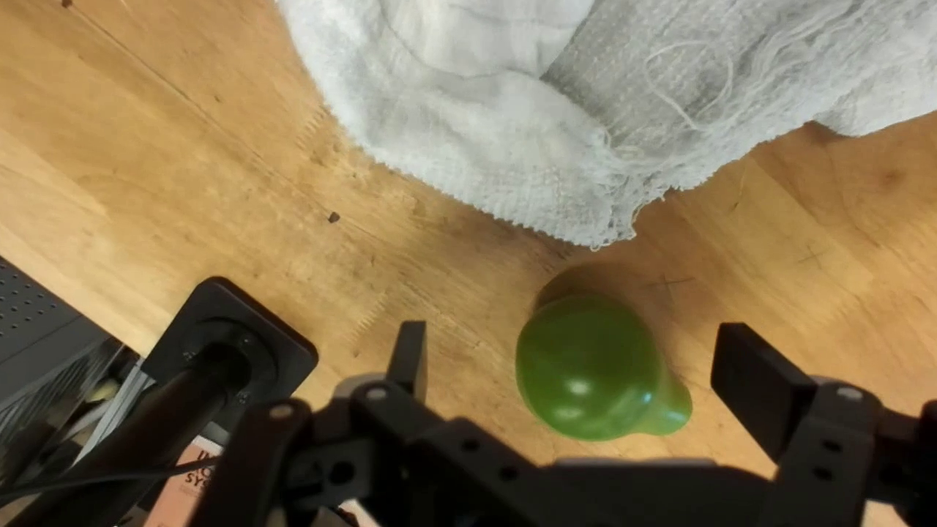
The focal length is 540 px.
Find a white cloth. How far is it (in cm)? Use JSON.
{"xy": [547, 125], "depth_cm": 18.8}
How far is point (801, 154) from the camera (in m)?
0.23
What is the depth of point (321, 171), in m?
0.26
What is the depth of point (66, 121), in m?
0.27
